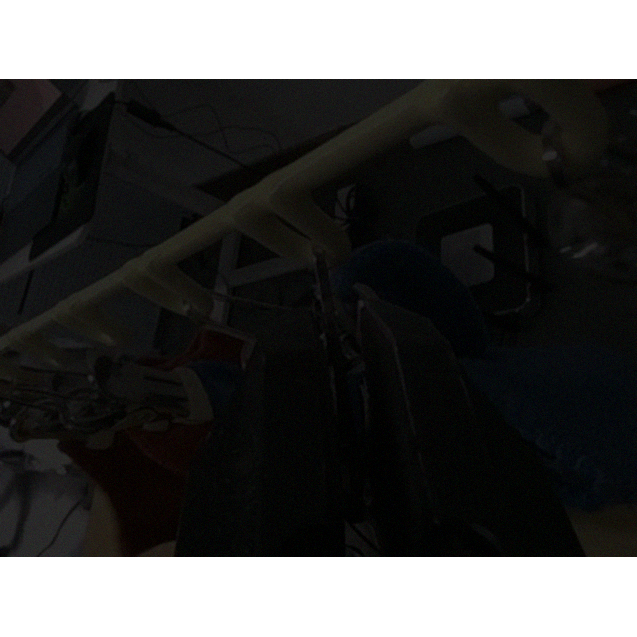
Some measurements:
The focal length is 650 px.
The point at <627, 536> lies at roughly 12 in from the camera.
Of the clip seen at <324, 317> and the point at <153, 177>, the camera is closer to the clip seen at <324, 317>.
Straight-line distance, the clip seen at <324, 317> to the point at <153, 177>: 45 in.
